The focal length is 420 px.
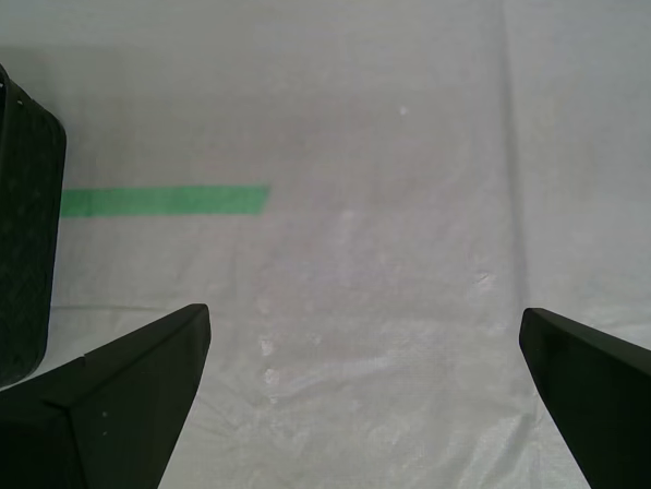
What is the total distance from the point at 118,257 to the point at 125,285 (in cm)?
1.9

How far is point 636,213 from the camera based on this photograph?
0.275 metres

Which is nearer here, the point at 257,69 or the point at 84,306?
the point at 84,306

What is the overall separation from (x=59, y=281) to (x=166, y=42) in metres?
0.177

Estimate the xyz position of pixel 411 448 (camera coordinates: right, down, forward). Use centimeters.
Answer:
(5.3, 12.5, 25.6)

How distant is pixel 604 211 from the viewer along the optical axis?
27.6 centimetres

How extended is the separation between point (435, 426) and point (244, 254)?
0.160 metres

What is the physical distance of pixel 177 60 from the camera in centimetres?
29.1

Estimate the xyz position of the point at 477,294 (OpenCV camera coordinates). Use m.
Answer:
(0.097, 0.032, 0.269)

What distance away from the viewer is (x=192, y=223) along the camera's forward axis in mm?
275

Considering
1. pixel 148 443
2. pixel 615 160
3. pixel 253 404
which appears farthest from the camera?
pixel 615 160

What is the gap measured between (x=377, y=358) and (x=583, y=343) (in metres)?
0.188

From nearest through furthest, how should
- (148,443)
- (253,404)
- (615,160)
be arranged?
(148,443) < (253,404) < (615,160)

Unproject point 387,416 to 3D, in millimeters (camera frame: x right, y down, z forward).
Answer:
(38, 106, 258)

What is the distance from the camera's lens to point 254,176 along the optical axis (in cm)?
27.9

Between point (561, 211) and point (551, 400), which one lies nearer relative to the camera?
point (551, 400)

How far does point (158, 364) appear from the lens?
0.080 metres

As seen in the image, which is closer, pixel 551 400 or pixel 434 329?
pixel 551 400

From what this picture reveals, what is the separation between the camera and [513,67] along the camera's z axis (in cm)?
28.9

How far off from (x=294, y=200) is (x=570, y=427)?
214 mm

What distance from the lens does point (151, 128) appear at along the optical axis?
28.4cm

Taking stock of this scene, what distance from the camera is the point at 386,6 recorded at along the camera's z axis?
11.68 inches

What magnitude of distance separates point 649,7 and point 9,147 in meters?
0.423
